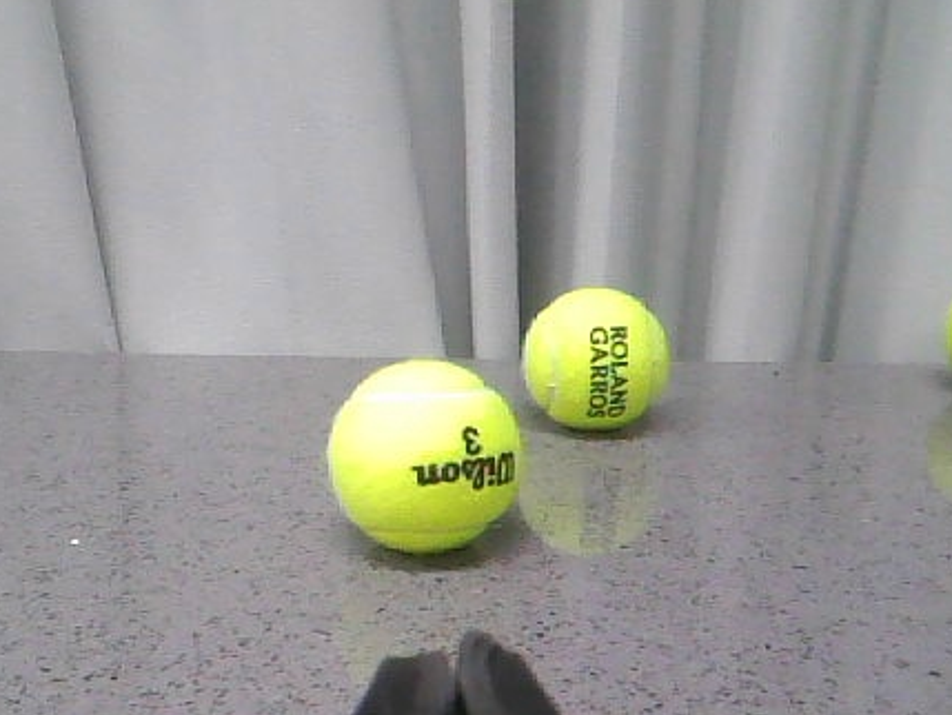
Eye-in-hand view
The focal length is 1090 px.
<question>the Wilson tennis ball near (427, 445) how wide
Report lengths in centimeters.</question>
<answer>6.5 centimeters</answer>
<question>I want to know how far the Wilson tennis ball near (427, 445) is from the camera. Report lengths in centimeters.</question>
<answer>35.6 centimeters</answer>
